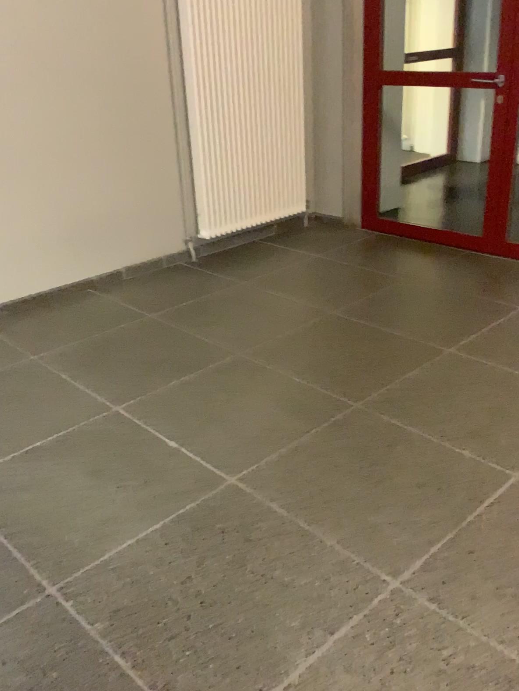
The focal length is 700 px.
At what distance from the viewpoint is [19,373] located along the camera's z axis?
3.22 meters

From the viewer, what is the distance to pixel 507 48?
3904 mm

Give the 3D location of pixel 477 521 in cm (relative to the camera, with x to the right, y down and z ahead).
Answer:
(67, 54, 216)

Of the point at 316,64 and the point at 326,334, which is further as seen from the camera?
the point at 316,64

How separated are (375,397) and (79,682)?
1.60 meters

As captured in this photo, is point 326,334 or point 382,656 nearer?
point 382,656

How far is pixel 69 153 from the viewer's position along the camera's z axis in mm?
3920

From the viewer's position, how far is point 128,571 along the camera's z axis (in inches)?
80.3

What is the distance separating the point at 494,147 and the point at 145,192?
2.14 meters

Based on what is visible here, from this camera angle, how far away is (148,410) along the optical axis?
2.88m

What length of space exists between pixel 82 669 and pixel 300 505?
2.70ft

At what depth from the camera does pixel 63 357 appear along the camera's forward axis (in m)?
3.36

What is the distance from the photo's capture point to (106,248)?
4271 millimetres

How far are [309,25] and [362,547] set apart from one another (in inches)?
149

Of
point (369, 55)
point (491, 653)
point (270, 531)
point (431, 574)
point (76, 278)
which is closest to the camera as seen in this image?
point (491, 653)

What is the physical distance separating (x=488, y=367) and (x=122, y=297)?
6.84ft

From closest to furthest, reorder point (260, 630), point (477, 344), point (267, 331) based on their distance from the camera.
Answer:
point (260, 630) → point (477, 344) → point (267, 331)

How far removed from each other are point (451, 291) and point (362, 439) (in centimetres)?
160

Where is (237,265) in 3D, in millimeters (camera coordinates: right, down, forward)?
(-142, -519, 4495)

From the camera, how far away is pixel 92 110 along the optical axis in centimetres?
394

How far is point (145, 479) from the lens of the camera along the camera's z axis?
2.45 m

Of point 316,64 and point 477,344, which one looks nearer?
point 477,344

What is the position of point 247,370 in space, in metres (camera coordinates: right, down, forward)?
(-0.05, 0.11, 3.16)
